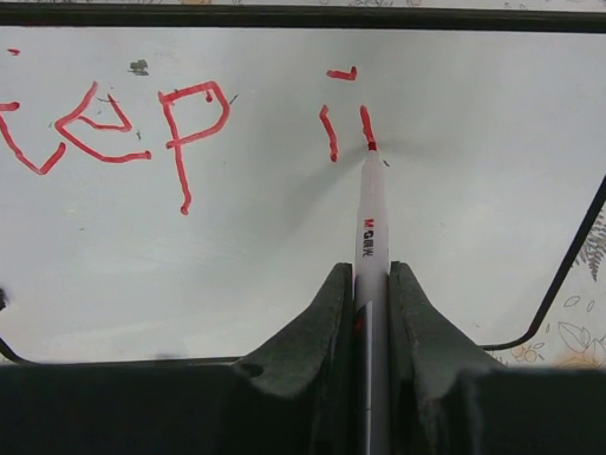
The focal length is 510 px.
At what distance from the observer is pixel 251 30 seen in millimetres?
161

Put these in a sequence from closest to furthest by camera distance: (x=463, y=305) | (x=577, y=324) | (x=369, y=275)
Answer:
(x=369, y=275) < (x=463, y=305) < (x=577, y=324)

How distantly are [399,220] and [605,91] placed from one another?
0.096 meters

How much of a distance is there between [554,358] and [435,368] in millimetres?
293

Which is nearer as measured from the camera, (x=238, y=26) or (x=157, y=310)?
(x=238, y=26)

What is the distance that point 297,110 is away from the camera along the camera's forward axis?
0.182m

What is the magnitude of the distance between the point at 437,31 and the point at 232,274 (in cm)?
14.6

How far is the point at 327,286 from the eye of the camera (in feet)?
0.404

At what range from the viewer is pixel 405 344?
0.288 ft

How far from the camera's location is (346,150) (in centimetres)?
19.5

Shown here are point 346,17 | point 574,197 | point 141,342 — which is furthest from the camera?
point 141,342

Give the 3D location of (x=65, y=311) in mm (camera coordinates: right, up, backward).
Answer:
(-116, -41, -271)

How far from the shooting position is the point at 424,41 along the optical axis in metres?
0.161

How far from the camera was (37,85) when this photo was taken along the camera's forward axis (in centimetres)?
17.8

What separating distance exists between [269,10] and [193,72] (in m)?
0.034

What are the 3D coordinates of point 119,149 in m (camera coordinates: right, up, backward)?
(-0.066, 0.029, -0.197)

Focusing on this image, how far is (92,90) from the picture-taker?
0.179 m

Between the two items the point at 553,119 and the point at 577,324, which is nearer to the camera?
the point at 553,119

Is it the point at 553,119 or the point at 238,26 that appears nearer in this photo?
the point at 238,26

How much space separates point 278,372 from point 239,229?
0.516 feet

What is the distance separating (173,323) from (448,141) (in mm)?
172

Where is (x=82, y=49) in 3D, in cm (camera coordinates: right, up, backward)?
(-6.8, 5.6, -16.8)

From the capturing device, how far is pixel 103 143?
0.640 ft
